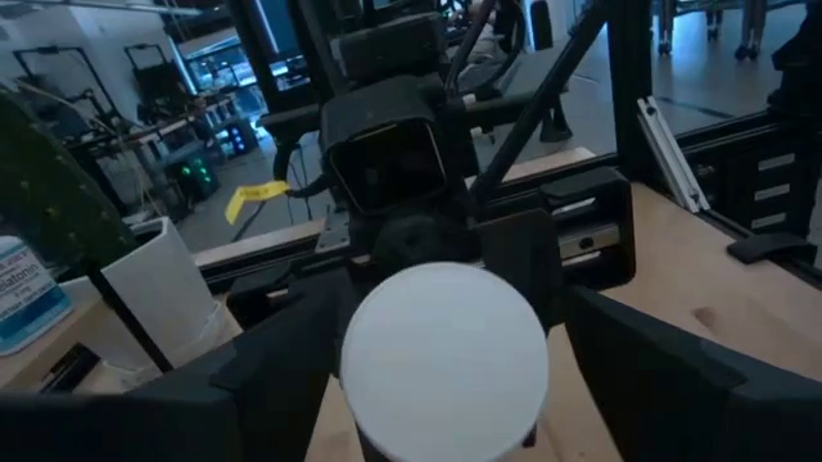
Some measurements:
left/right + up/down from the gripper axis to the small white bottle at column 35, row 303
25.5 centimetres to the left, 7.7 centimetres down

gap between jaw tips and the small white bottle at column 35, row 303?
Around 30.0 centimetres

